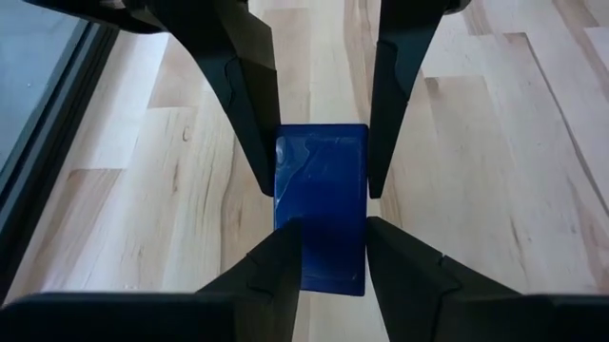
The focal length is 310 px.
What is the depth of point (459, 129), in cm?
21.2
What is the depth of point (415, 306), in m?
0.068
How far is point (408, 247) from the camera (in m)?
0.079
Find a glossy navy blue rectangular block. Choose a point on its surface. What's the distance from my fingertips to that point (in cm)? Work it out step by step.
Where the fingertips would meet: at (335, 227), depth ≈ 11.0 cm
Glossy navy blue rectangular block: at (320, 171), depth ≈ 10.7 cm
Forward = object depth - fingertip depth = 10.7 - 11.0 = -0.3 cm
Right of the fingertips ≈ -0.6 cm
Down from the fingertips ≈ -2.0 cm
Distance = √(forward² + right² + down²) = √((-0.3)² + (-0.6)² + (-2.0)²) = 2.1 cm
